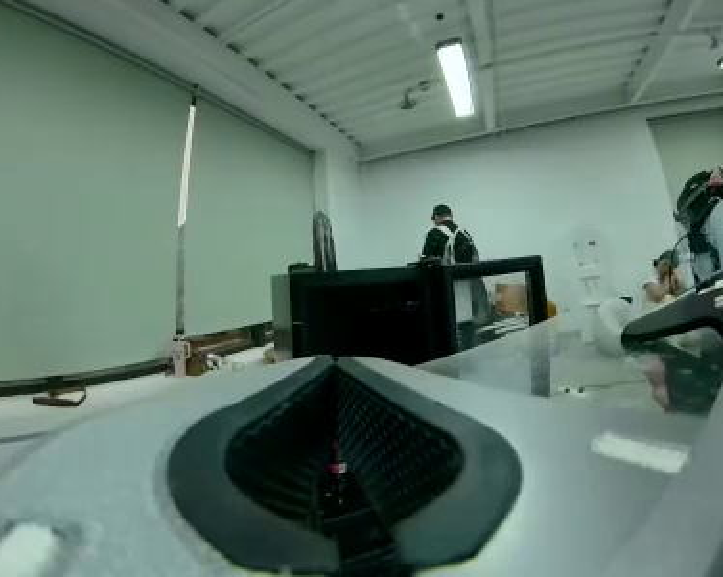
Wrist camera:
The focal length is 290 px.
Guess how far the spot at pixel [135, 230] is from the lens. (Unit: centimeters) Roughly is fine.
About 153 cm.
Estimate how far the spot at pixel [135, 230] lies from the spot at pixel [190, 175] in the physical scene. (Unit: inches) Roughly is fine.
About 25 in.
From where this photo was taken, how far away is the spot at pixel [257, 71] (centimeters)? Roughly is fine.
About 201 cm.
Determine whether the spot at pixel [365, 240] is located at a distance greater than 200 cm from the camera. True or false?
True.
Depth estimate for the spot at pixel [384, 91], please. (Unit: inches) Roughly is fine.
About 102 in.
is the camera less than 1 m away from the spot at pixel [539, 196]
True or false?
False.
